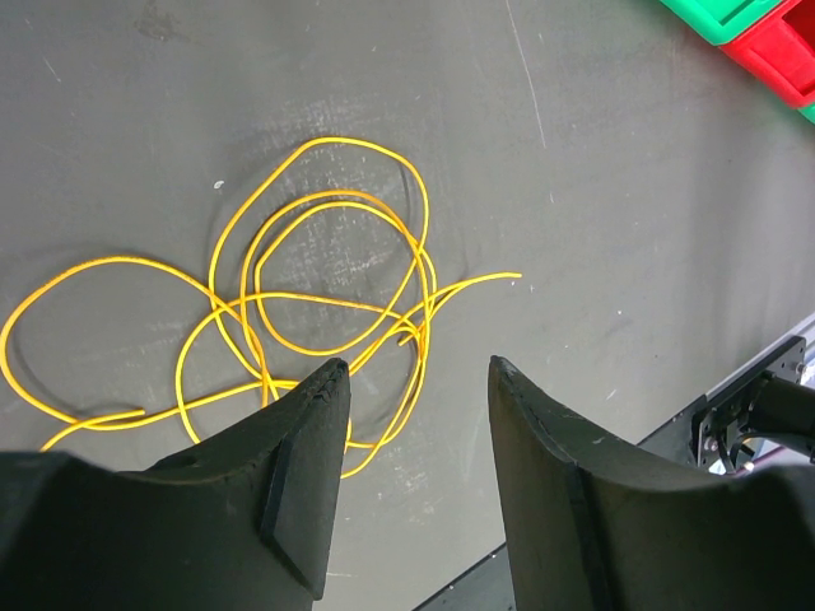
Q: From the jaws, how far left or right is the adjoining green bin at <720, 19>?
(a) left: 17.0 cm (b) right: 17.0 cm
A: b
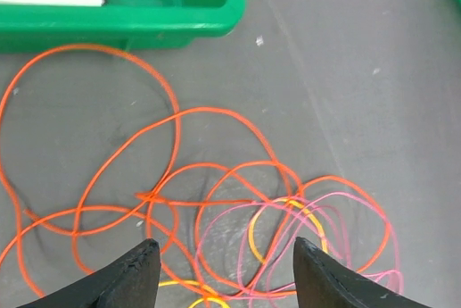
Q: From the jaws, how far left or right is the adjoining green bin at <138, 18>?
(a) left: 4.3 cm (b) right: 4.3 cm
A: a
